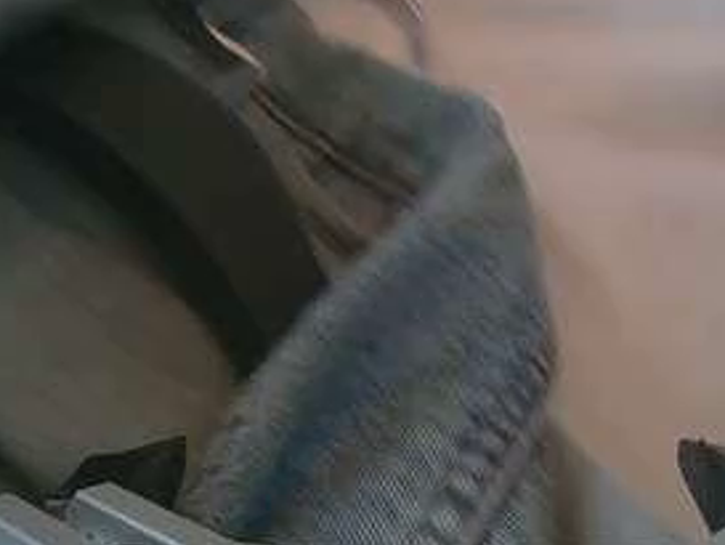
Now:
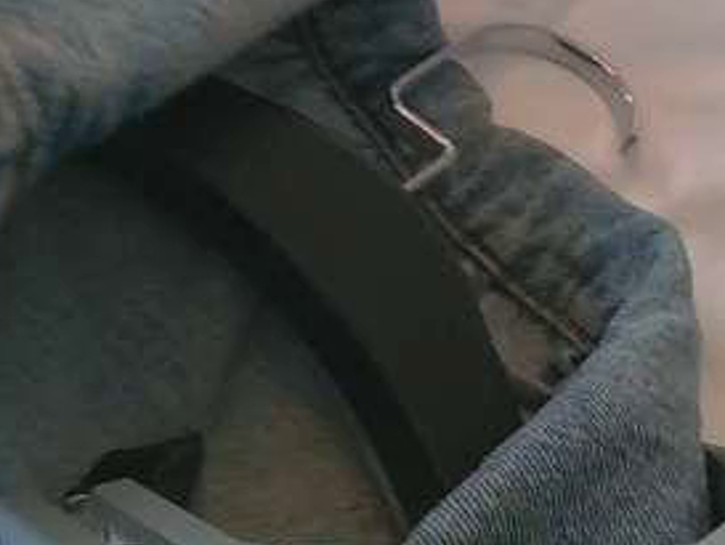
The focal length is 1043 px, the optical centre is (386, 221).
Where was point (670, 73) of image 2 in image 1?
out of view
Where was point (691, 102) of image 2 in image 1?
[484, 1]
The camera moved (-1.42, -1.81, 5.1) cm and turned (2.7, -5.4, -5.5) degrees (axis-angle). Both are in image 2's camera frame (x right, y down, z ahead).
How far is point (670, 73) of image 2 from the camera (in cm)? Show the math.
Match in image 1: out of view, so can't triangulate
Depth ~ 28.6 cm
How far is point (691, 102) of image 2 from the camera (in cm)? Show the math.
Match in image 1: (484, 1)
Lens distortion: small
Corrected for the turn = (484, 1) rotated by (-2.7, 5.4, 5.5) degrees = (601, 64)
Shift in x = 601 - 691 = -90 px
Pixels from centre = 601 - 386 = 215 px
Depth = (focal length * move right - pixels from centre * move ahead) / shift = (1043 * (-1.42) - 215 * 5.1) / (-90) = (-1481.06 - 1096.5) / (-90) = -2577.56 / (-90) = 28.6 cm
